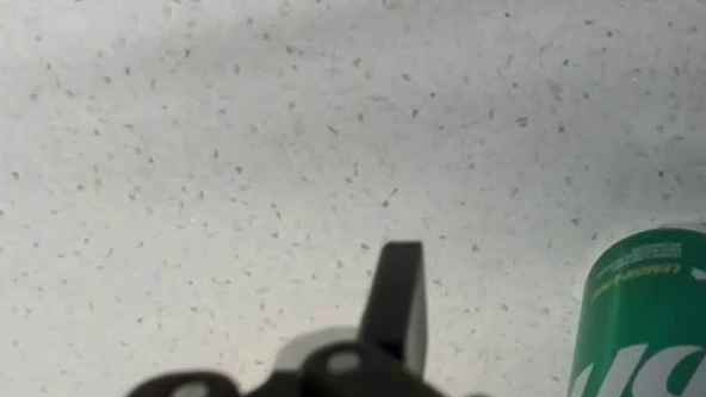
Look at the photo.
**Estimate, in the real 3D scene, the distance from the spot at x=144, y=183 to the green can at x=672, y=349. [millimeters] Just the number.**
181

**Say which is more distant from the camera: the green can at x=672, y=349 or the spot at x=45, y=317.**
spot at x=45, y=317

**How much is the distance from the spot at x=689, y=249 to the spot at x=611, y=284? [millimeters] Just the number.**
26

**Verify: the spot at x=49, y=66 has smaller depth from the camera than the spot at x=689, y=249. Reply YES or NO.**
NO.

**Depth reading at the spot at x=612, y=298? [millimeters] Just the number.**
228

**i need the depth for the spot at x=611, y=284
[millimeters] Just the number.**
235

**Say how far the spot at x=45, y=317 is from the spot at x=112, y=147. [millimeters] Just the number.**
90

